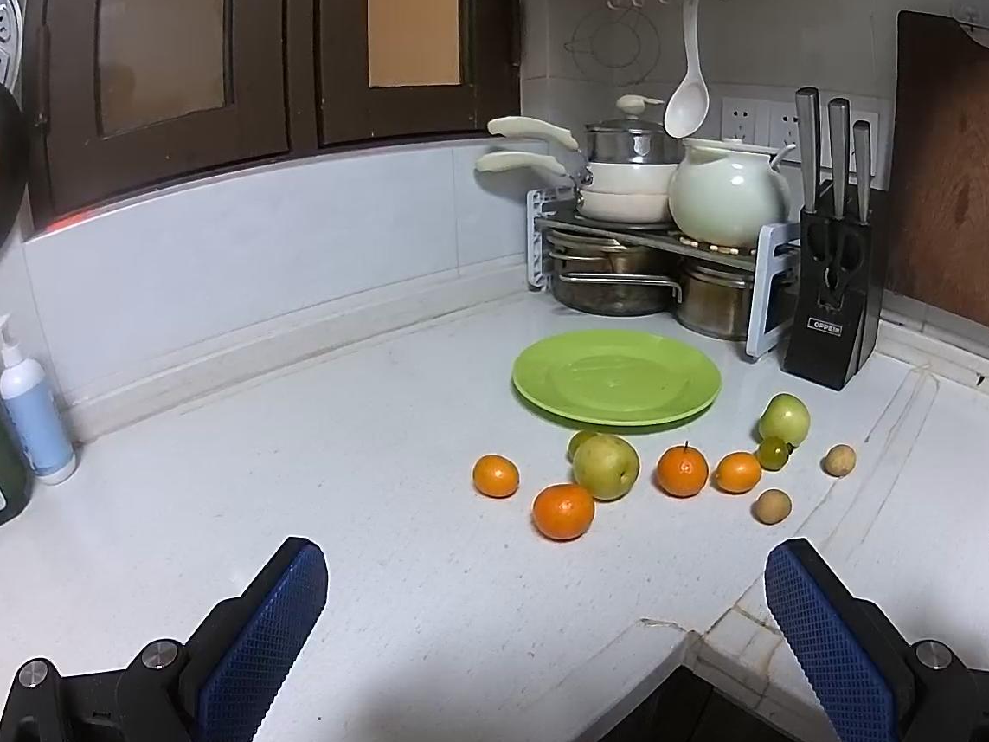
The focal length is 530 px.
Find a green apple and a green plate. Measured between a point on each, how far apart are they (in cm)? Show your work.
Green apple: at (606, 465), depth ≈ 38.2 cm
Green plate: at (617, 378), depth ≈ 57.4 cm
Difference in the image plane ≈ 7.4 cm
Depth difference = 57.4 - 38.2 = 19.2 cm
Straight-line distance = sqrt(difference in the image plane^2 + depth difference^2) = sqrt(7.4^2 + 19.2^2) = 20.6 cm
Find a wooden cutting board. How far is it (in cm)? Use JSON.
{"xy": [958, 241], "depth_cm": 50.3}
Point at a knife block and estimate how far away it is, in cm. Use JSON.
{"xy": [843, 254], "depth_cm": 48.5}
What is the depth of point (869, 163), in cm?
40.9
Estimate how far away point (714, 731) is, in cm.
27.5
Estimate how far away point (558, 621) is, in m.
0.300
